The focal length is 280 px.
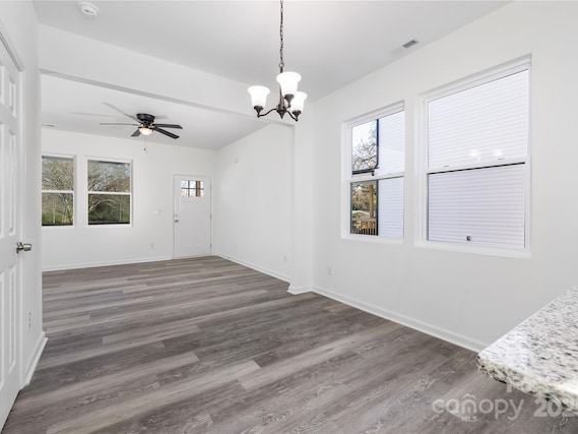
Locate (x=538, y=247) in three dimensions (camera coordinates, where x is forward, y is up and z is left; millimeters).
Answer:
(2101, -224, -1837)

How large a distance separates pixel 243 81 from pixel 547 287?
3.61m

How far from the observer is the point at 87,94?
151 inches

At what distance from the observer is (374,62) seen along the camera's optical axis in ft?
10.1

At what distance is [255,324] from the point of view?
2.97m

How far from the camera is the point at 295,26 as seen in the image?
2.47m

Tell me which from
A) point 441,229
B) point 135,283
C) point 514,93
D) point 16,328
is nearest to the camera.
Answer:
point 16,328

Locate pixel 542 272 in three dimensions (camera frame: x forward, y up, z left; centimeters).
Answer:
(208, -41, -185)

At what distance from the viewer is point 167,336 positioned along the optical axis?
268cm

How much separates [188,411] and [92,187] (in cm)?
589

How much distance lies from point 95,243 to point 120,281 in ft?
6.01

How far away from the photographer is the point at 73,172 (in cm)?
580

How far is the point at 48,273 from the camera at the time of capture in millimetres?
5163

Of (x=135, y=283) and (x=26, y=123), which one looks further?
(x=135, y=283)

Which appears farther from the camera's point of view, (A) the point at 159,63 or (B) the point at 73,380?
(A) the point at 159,63

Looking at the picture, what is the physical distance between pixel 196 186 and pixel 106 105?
3.41 metres

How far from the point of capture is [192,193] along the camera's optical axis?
7.27m

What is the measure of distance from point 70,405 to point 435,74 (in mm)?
3849

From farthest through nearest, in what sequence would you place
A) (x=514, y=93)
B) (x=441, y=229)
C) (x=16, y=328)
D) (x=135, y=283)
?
(x=135, y=283)
(x=441, y=229)
(x=514, y=93)
(x=16, y=328)

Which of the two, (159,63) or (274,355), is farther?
(159,63)

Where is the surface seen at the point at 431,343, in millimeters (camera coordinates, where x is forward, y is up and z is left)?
(2559, -1132, -1278)

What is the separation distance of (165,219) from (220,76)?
174 inches

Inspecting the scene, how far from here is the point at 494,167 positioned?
242 centimetres
